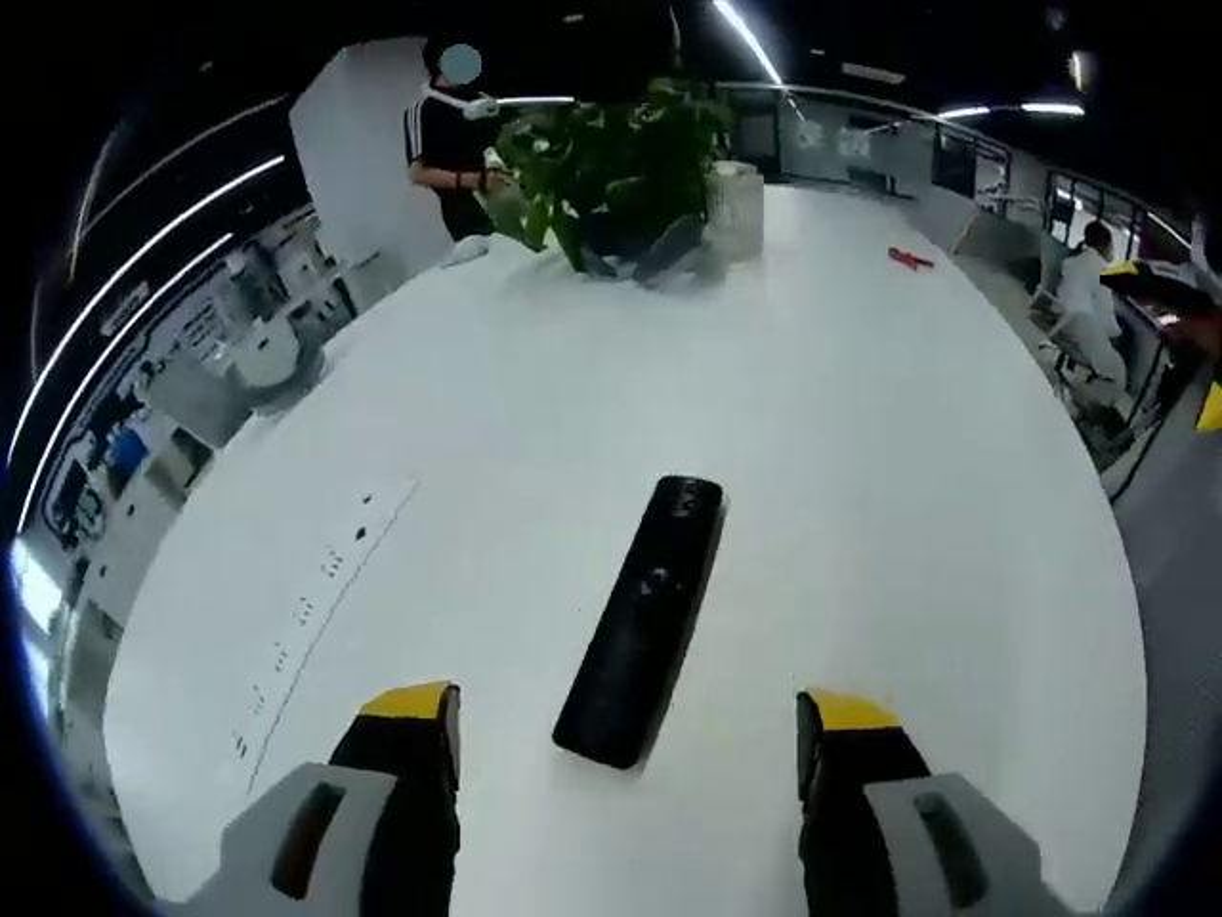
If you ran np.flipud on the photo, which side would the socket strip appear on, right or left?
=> left
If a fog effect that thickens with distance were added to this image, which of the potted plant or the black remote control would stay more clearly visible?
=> the black remote control
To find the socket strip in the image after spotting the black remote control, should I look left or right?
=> left
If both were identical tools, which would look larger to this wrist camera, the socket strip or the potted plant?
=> the socket strip
